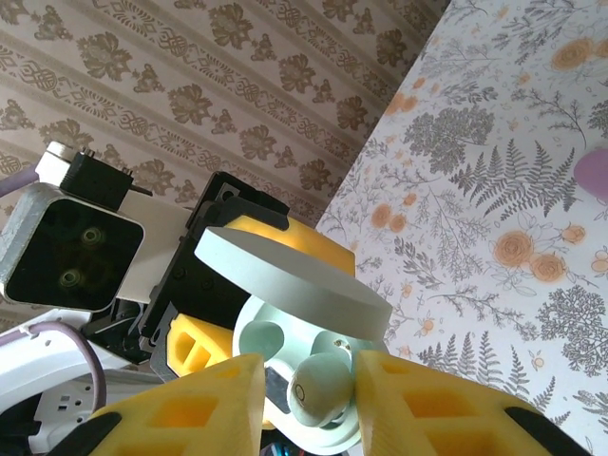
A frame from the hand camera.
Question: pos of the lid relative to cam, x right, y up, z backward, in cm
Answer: (-0.3, -1.1, -8.0)

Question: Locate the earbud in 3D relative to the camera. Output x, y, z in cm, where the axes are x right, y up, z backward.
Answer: (0.4, -3.8, -8.9)

